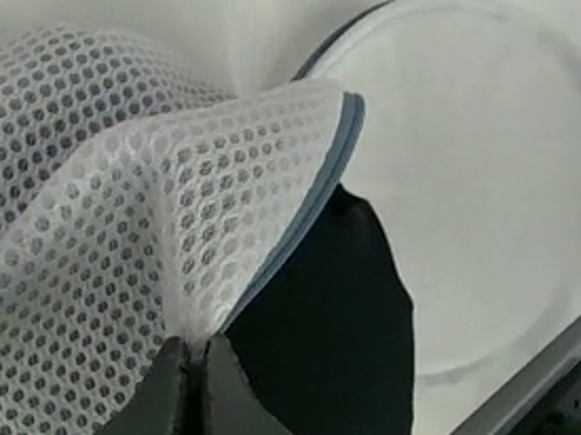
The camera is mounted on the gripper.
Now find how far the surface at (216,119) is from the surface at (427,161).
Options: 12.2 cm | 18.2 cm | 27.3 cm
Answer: 27.3 cm
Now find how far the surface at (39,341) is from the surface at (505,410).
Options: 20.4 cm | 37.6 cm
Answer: 37.6 cm
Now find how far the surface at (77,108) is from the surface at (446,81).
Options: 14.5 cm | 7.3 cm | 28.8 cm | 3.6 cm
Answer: 28.8 cm
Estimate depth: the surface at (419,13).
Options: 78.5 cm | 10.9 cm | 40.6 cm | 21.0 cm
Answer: 40.6 cm
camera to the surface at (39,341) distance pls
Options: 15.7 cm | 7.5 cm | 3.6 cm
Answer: 15.7 cm
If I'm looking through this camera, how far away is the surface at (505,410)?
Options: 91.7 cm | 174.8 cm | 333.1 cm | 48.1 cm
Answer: 48.1 cm
